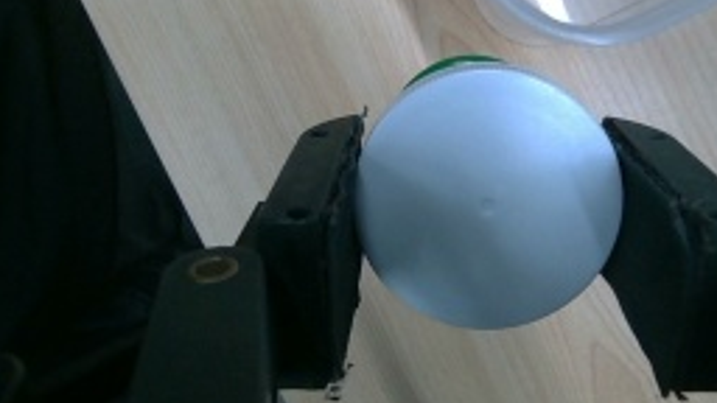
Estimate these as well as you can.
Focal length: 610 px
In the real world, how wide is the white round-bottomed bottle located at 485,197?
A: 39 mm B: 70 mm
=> A
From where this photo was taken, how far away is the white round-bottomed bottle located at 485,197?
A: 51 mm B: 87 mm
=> B
